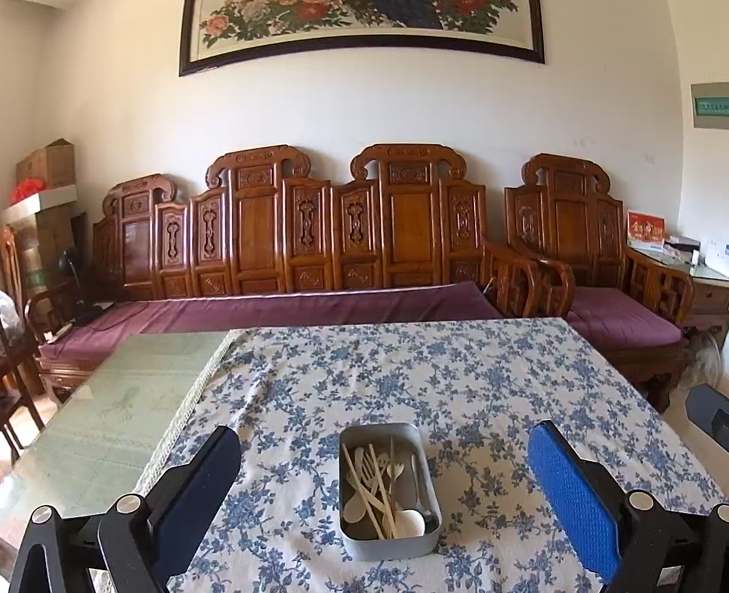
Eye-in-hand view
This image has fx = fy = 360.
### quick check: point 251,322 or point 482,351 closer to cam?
Point 482,351 is closest.

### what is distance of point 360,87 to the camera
Close to 4.9 feet.

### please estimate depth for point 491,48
Roughly 4.5 feet.

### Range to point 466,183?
Depth: 5.1 feet.

